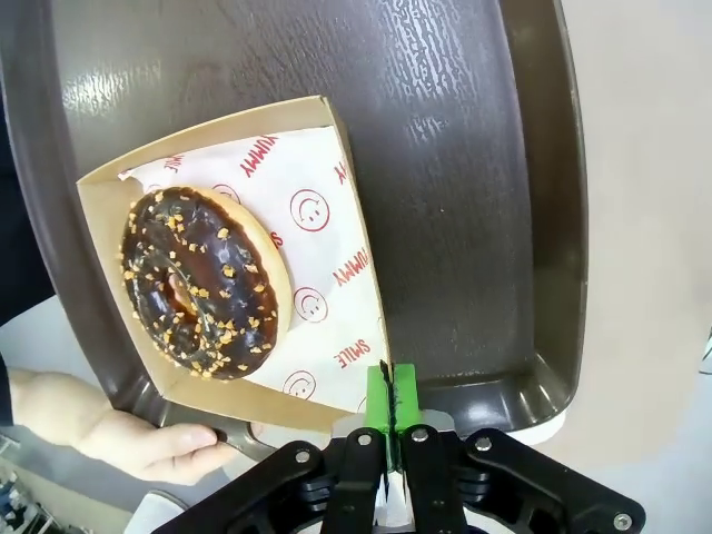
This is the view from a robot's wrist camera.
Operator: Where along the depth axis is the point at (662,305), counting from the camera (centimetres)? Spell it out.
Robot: forty centimetres
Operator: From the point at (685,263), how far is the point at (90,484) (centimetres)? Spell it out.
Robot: three hundred ninety-three centimetres
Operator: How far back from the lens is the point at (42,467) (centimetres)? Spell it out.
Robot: two hundred seventy-seven centimetres
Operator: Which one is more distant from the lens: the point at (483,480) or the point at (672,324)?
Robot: the point at (672,324)
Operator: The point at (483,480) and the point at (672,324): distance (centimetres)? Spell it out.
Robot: fifty centimetres
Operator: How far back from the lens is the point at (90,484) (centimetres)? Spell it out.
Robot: two hundred fifty-eight centimetres
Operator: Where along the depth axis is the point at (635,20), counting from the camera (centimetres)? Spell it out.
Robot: twenty-eight centimetres
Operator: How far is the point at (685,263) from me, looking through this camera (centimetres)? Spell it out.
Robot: thirty-seven centimetres
